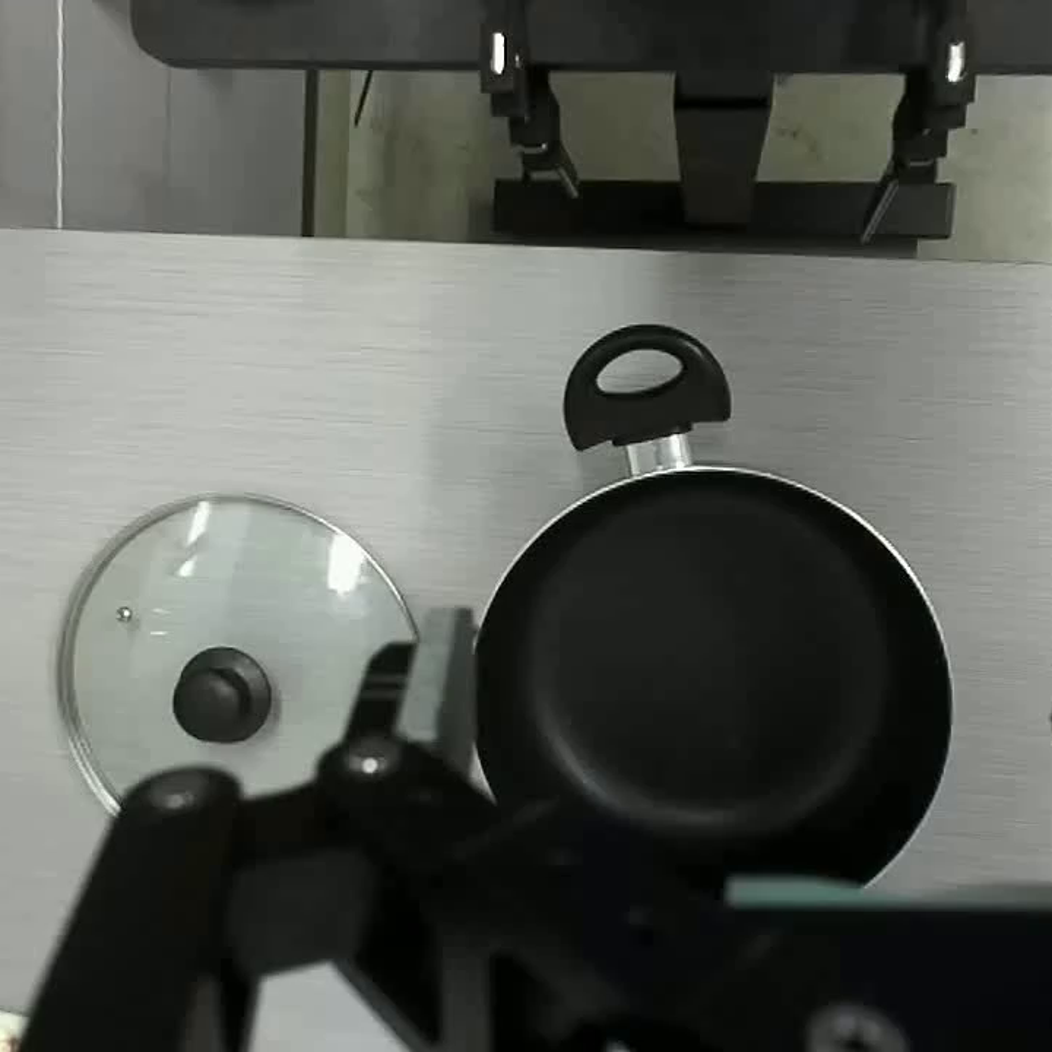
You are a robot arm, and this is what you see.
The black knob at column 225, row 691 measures 5.8 cm across.
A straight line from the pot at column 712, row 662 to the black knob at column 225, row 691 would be 28.7 cm long.
